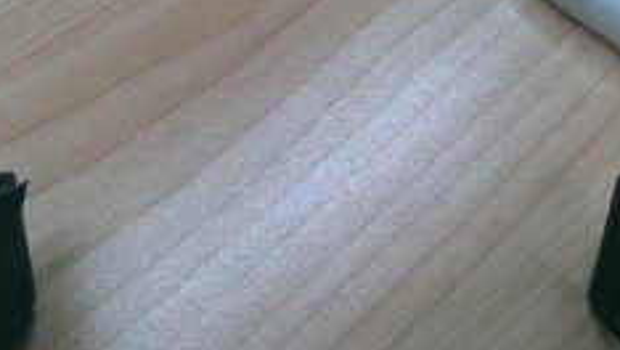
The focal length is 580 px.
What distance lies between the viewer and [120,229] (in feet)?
0.33

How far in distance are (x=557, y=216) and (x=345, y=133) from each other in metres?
0.04

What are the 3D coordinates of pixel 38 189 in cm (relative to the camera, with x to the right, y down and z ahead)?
(-5.0, 0.3, 10.2)

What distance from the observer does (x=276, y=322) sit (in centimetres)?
9.5

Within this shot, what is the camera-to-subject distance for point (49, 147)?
106mm

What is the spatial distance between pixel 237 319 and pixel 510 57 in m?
0.08

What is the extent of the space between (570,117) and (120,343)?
94 millimetres

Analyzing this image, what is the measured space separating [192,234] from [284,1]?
0.06m

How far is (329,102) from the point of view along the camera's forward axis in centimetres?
11.4

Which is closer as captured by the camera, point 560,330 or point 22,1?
point 560,330

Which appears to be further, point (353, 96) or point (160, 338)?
point (353, 96)

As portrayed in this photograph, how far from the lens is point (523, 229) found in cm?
10.5

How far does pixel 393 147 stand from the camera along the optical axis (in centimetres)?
11.0

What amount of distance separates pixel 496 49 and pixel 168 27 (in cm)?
6.8

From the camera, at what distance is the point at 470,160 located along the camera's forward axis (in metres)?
0.11

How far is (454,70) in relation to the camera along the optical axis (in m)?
0.12

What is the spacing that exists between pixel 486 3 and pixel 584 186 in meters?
0.04

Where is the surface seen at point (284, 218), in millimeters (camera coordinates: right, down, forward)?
(-5, 8, 103)

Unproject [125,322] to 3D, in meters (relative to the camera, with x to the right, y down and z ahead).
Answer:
(-0.031, 0.025, 0.093)

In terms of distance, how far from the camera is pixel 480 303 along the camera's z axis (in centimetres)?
9.8
